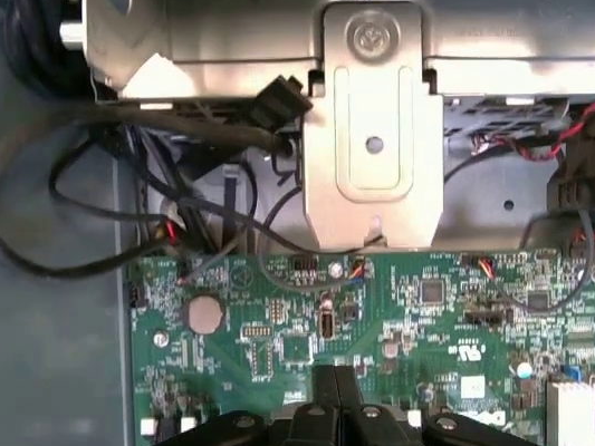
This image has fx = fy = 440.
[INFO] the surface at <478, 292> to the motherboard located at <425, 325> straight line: 3.3 centimeters
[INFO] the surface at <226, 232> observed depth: 24.9 centimeters
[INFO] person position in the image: No person visible
